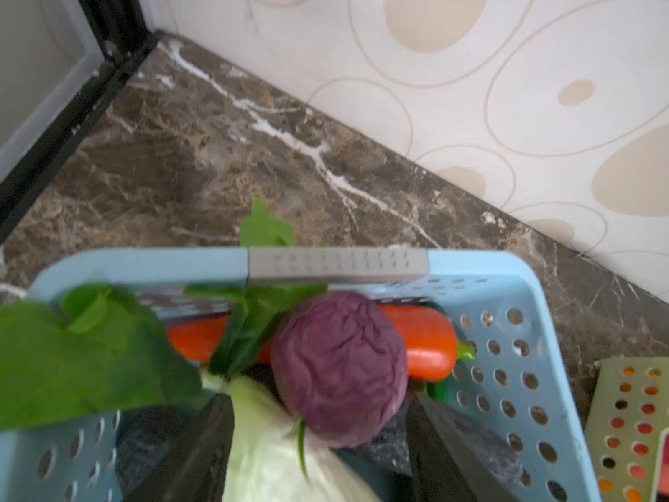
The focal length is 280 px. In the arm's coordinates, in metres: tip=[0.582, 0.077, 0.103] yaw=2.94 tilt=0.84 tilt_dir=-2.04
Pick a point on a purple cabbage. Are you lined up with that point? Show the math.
Purple cabbage: pixel (337, 370)
Spot straight below the gripper: (311, 410)
Error right in the image ≈ 0.010 m
Error up in the image ≈ 0.013 m
Image right, in the arm's axes = (cos(yaw), sin(yaw)) = (cos(2.94), sin(2.94)) = (-0.980, 0.200)
Image up, in the arm's axes = (-sin(yaw), cos(yaw)) = (-0.200, -0.980)
Move = error right × image right + error up × image up = 0.010 × (-0.980, 0.200) + 0.013 × (-0.200, -0.980) = (-0.012, -0.011) m
New position = tip + move = (0.582, 0.077) + (-0.012, -0.011) = (0.570, 0.066) m
Length of the move = √((-0.012)² + (-0.011)²) = 0.016 m
Lined up (within 0.02 m)? 0.016 < 0.02, so yes
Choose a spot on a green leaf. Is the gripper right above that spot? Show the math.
Green leaf: pixel (30, 370)
Spot straight below the gripper: (311, 410)
Error right in the image ≈ -0.080 m
Error up in the image ≈ 0.014 m
Image right, in the arm's axes = (cos(yaw), sin(yaw)) = (cos(2.94), sin(2.94)) = (-0.980, 0.200)
Image up, in the arm's axes = (-sin(yaw), cos(yaw)) = (-0.200, -0.980)
Move = error right × image right + error up × image up = -0.080 × (-0.980, 0.200) + 0.014 × (-0.200, -0.980) = (0.076, -0.030) m
New position = tip + move = (0.582, 0.077) + (0.076, -0.030) = (0.658, 0.047) m
Length of the move = √(0.076² + (-0.030)²) = 0.082 m
Lined up (within 0.02 m)? 0.082 ≥ 0.02, so no
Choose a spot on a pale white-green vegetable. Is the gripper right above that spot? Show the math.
Pale white-green vegetable: pixel (269, 439)
Spot straight below the gripper: (311, 410)
Error right in the image ≈ -0.012 m
Error up in the image ≈ -0.011 m
Image right, in the arm's axes = (cos(yaw), sin(yaw)) = (cos(2.94), sin(2.94)) = (-0.980, 0.200)
Image up, in the arm's axes = (-sin(yaw), cos(yaw)) = (-0.200, -0.980)
Move = error right × image right + error up × image up = -0.012 × (-0.980, 0.200) + (-0.011) × (-0.200, -0.980) = (0.014, 0.008) m
New position = tip + move = (0.582, 0.077) + (0.014, 0.008) = (0.596, 0.085) m
Length of the move = √(0.014² + 0.008²) = 0.016 m
Lined up (within 0.02 m)? 0.016 < 0.02, so yes
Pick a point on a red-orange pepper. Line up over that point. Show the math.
Red-orange pepper: pixel (421, 343)
Spot straight below the gripper: (311, 410)
Error right in the image ≈ 0.073 m
Error up in the image ≈ 0.023 m
Image right, in the arm's axes = (cos(yaw), sin(yaw)) = (cos(2.94), sin(2.94)) = (-0.980, 0.200)
Image up, in the arm's axes = (-sin(yaw), cos(yaw)) = (-0.200, -0.980)
Move = error right × image right + error up × image up = 0.073 × (-0.980, 0.200) + 0.023 × (-0.200, -0.980) = (-0.076, -0.008) m
New position = tip + move = (0.582, 0.077) + (-0.076, -0.008) = (0.506, 0.069) m
Length of the move = √((-0.076)² + (-0.008)²) = 0.076 m
Lined up before moving (within 0.02 m)? 0.076 ≥ 0.02, so no
